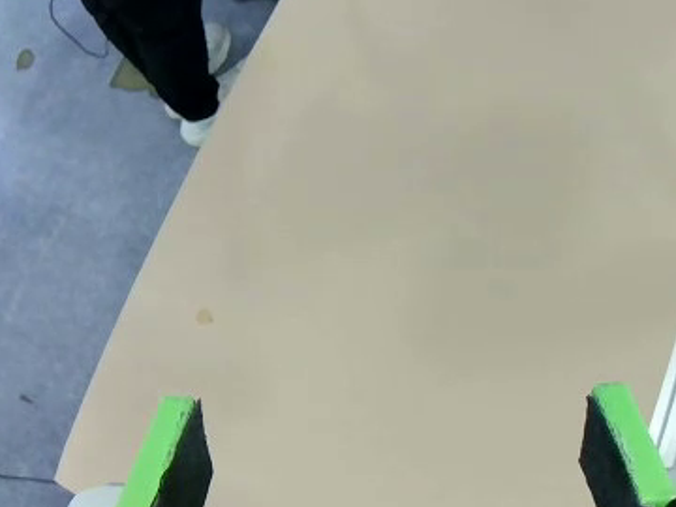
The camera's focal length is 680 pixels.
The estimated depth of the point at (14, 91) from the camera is 2.082 meters.
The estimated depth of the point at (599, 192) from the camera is 0.726 meters.
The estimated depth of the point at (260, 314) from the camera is 0.757 meters.
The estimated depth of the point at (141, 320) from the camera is 0.781 meters.
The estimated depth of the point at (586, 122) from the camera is 0.751 meters.
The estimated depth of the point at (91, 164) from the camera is 1.934 meters.
